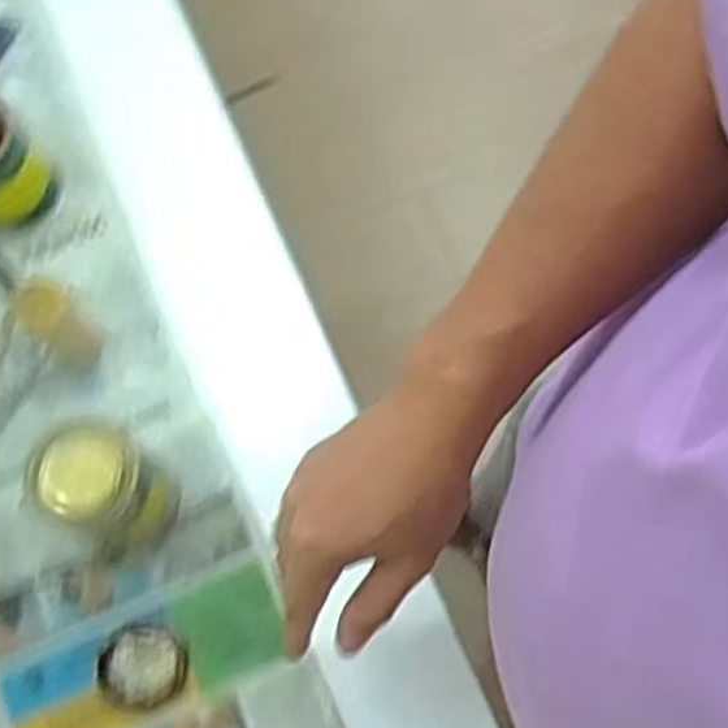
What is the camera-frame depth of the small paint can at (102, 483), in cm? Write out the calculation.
Edge pixels: (47, 435), (153, 539)
Physical size across the view ≈ 9.9 cm
Size in the image = √((153 - 47)² + (539 - 435)²) = 148 px
Focal length ≈ 860 px
Distance = focal length · physical size / size in the image = 860 · 9.9 / 148 = 57.5 cm
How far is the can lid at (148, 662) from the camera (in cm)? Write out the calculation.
Edge pixels: (95, 667), (189, 667)
Physical size across the view ≈ 6.4 cm
Size in the image = 189 - 95 = 94 px
Distance = focal length · physical size / size in the image = 860 · 6.4 / 94 = 58.6 cm
